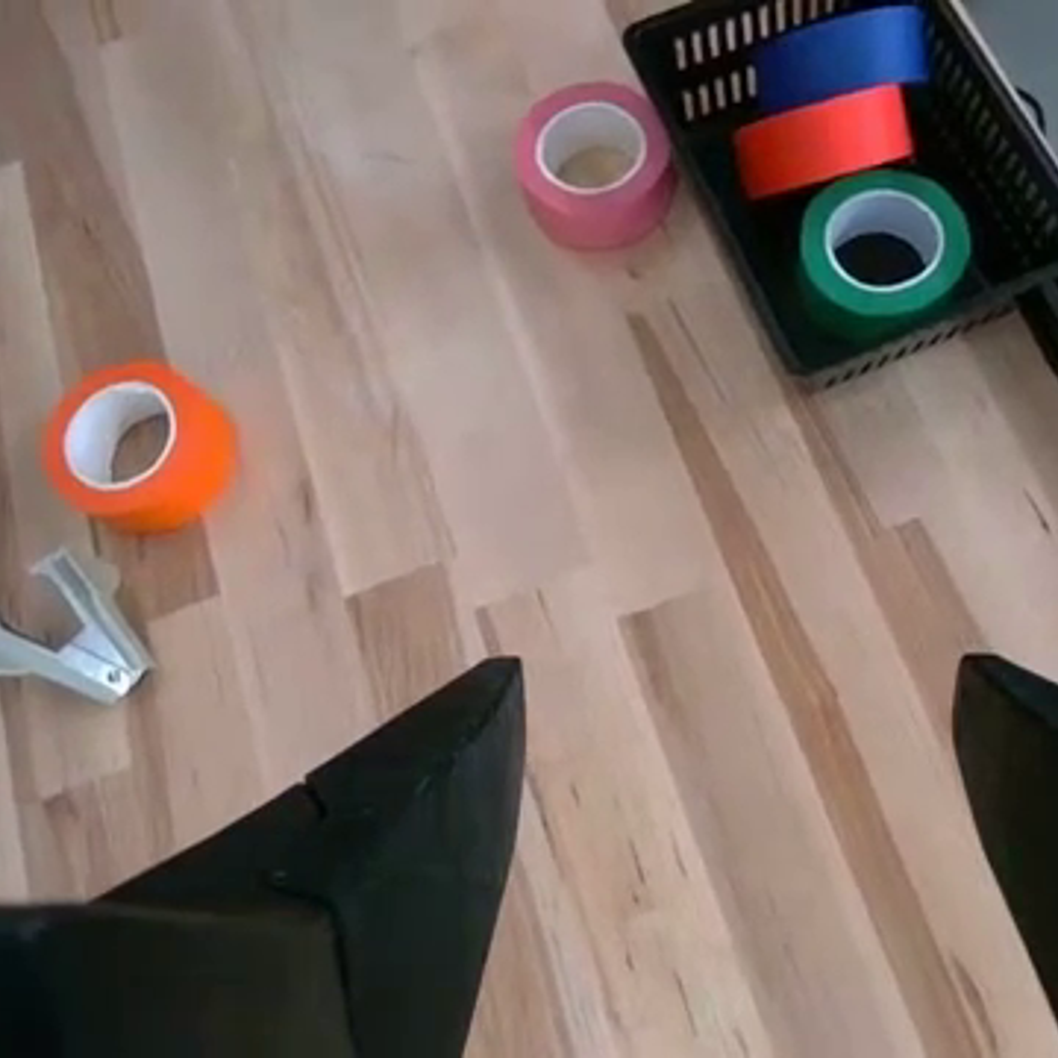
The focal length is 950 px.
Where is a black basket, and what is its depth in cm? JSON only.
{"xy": [983, 151], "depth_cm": 34.2}
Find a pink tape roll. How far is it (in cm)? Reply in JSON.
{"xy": [592, 116], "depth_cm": 37.9}
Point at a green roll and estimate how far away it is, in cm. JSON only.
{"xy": [877, 204], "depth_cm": 35.1}
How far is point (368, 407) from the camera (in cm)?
37.1
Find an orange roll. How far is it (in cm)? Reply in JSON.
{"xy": [154, 501], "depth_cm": 34.2}
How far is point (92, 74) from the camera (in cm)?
43.1
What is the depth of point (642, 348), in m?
0.369
